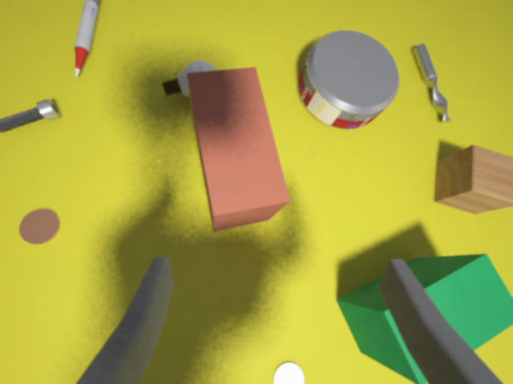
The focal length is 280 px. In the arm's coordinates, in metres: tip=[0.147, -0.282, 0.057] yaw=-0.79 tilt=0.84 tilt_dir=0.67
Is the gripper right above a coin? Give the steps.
Coin: pixel (289, 374)
Where the gripper would land if lowered straight down: (243, 271)
Gap right in the picture ≈ 0.034 m
Gap up in the picture ≈ -0.071 m
Picture right, in the arm's axes = (cos(yaw), sin(yaw)) = (cos(-0.79), sin(-0.79)) = (0.704, -0.710)
Picture up, in the arm's axes = (-sin(yaw), cos(yaw)) = (0.710, 0.704)
Move = gap right * picture right + gap up * picture up = 0.034 * (0.704, -0.710) + (-0.071) * (0.710, 0.704) = (-0.026, -0.074) m
Target = tip + move = (0.147, -0.282) + (-0.026, -0.074) = (0.121, -0.356) m
Distance to move = sqrt((-0.026)^2 + (-0.074)^2) = 0.078 m
Lined up (within 0.02 m)? 0.078 >= 0.02, so no
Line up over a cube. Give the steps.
Cube: pixel (474, 180)
Where the gripper would land if lowered straight down: (243, 271)
Gap right in the picture ≈ 0.176 m
Gap up in the picture ≈ 0.070 m
Picture right, in the arm's axes = (cos(yaw), sin(yaw)) = (cos(-0.79), sin(-0.79)) = (0.704, -0.710)
Picture up, in the arm's axes = (-sin(yaw), cos(yaw)) = (0.710, 0.704)
Move = gap right * picture right + gap up * picture up = 0.176 * (0.704, -0.710) + 0.070 * (0.710, 0.704) = (0.174, -0.076) m
Target = tip + move = (0.147, -0.282) + (0.174, -0.076) = (0.321, -0.358) m
Distance to move = sqrt(0.174^2 + (-0.076)^2) = 0.190 m
Lined up before moving (within 0.02 m)? 0.190 >= 0.02, so no
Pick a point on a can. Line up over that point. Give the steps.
Can: pixel (347, 79)
Where the gripper would land if lowered straight down: (243, 271)
Gap right in the picture ≈ 0.081 m
Gap up in the picture ≈ 0.156 m
Picture right, in the arm's axes = (cos(yaw), sin(yaw)) = (cos(-0.79), sin(-0.79)) = (0.704, -0.710)
Picture up, in the arm's axes = (-sin(yaw), cos(yaw)) = (0.710, 0.704)
Move = gap right * picture right + gap up * picture up = 0.081 * (0.704, -0.710) + 0.156 * (0.710, 0.704) = (0.168, 0.052) m
Target = tip + move = (0.147, -0.282) + (0.168, 0.052) = (0.315, -0.230) m
Distance to move = sqrt(0.168^2 + 0.052^2) = 0.176 m
Lined up before moving (within 0.02 m)? 0.176 >= 0.02, so no
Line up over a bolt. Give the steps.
Bolt: pixel (30, 116)
Where the gripper would land if lowered straight down: (243, 271)
Gap right in the picture ≈ -0.165 m
Gap up in the picture ≈ 0.111 m
Picture right, in the arm's axes = (cos(yaw), sin(yaw)) = (cos(-0.79), sin(-0.79)) = (0.704, -0.710)
Picture up, in the arm's axes = (-sin(yaw), cos(yaw)) = (0.710, 0.704)
Move = gap right * picture right + gap up * picture up = -0.165 * (0.704, -0.710) + 0.111 * (0.710, 0.704) = (-0.037, 0.195) m
Target = tip + move = (0.147, -0.282) + (-0.037, 0.195) = (0.110, -0.087) m
Distance to move = sqrt((-0.037)^2 + 0.195^2) = 0.198 m
Lined up before moving (within 0.02 m)? 0.198 >= 0.02, so no
